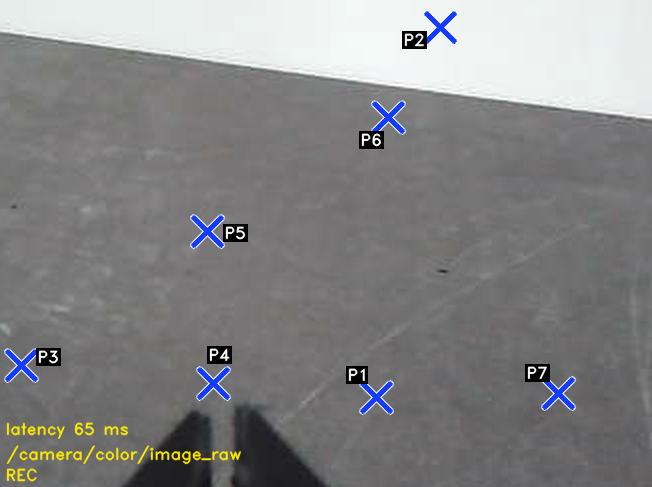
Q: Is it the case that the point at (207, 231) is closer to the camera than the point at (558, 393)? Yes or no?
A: No
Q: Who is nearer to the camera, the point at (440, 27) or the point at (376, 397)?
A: The point at (376, 397)
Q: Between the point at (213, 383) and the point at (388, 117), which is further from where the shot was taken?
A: The point at (388, 117)
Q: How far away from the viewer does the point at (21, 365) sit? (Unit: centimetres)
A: 35.1 centimeters
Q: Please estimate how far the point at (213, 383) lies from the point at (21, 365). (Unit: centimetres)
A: 7.7 centimeters
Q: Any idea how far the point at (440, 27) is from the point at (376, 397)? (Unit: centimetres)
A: 40.8 centimeters
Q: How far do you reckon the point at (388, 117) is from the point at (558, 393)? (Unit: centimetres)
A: 31.4 centimeters
